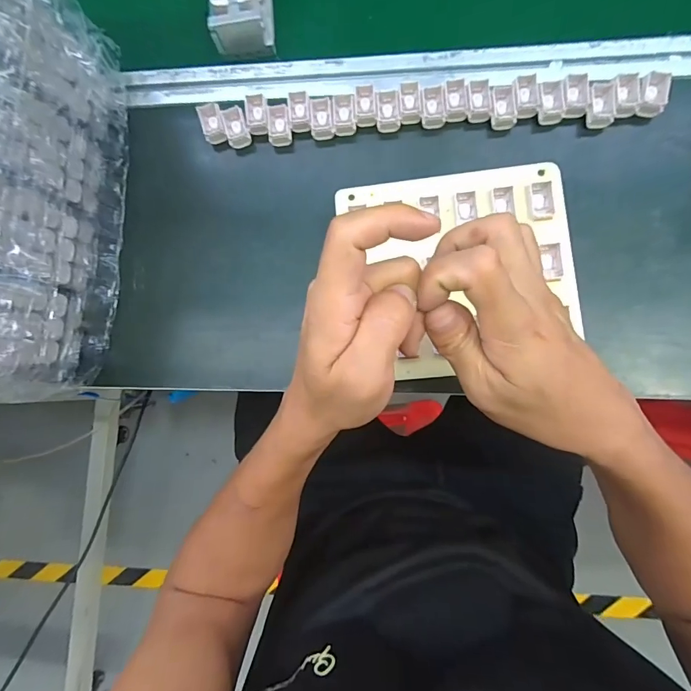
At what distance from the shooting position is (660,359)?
351mm

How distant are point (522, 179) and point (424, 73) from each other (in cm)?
15.4

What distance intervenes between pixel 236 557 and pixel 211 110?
1.351 feet

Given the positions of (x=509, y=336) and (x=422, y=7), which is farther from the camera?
(x=422, y=7)

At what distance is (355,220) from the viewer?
169 mm

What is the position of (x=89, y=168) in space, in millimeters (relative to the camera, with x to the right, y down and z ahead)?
(-252, -174, 385)

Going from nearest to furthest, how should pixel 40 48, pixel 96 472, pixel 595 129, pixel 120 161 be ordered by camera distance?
1. pixel 40 48
2. pixel 595 129
3. pixel 120 161
4. pixel 96 472

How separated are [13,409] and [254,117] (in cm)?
135.8

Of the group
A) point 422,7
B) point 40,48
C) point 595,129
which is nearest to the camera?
point 40,48

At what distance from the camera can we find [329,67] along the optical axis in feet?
1.313

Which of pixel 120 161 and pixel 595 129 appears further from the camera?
pixel 120 161

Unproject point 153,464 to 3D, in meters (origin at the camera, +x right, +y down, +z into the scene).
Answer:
(-0.554, 0.344, 1.134)

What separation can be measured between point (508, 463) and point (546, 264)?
20.0cm

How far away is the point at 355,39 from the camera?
984mm

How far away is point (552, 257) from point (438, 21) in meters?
0.895

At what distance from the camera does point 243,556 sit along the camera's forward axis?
0.291 meters

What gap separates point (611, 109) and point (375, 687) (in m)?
0.488

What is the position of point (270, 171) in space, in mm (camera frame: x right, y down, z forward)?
(-78, -181, 408)

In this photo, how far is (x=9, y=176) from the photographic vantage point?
30.0 cm

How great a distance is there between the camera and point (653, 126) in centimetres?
37.5

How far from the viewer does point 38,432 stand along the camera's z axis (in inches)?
51.51

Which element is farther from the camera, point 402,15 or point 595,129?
point 402,15

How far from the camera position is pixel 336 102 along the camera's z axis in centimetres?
38.7
